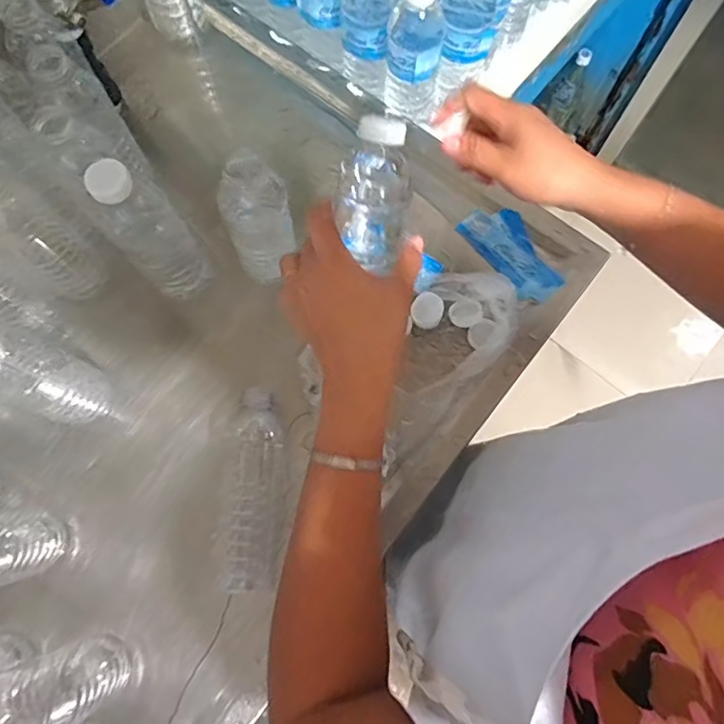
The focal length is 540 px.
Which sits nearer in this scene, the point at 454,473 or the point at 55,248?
the point at 55,248

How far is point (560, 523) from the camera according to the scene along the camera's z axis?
0.876ft

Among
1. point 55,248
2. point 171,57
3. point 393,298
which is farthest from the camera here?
point 171,57

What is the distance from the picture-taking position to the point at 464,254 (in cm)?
56.0

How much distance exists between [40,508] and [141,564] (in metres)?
0.107

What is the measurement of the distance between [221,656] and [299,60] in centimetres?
63.4

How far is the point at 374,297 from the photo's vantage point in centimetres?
37.3

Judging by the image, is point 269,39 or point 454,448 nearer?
point 454,448

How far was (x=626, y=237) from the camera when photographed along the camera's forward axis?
15.83 inches

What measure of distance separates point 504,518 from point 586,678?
126mm

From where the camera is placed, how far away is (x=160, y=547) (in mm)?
541

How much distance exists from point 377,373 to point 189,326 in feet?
1.037

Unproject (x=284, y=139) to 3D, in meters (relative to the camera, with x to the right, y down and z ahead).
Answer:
(-0.086, -0.249, 0.606)

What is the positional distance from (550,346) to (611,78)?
701mm

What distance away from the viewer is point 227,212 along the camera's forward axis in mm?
430

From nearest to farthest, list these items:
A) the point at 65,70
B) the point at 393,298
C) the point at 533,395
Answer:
the point at 393,298 < the point at 65,70 < the point at 533,395

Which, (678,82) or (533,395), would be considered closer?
(533,395)

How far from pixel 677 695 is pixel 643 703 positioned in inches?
0.43

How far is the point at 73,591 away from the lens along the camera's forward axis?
0.488m

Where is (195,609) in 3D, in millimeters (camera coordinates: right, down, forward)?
(-162, 241, 526)

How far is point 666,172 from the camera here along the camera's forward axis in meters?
1.531

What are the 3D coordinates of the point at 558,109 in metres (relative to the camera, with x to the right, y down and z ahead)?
(0.544, -0.697, 1.496)

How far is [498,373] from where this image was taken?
519 millimetres
